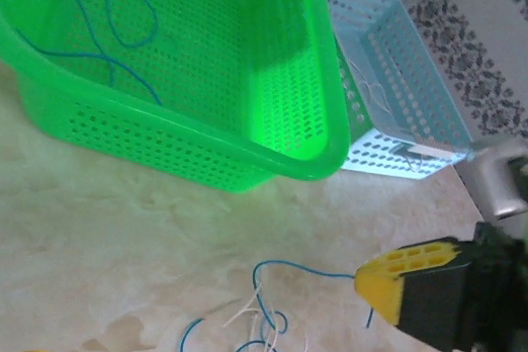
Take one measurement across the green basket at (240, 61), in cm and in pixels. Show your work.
Real size ≈ 24.5 cm
Edge pixels: (20, 86), (341, 86)
Apparent size = 341 − 20 = 321 px
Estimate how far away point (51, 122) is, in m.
0.26
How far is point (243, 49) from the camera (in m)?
0.45
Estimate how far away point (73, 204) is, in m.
0.28
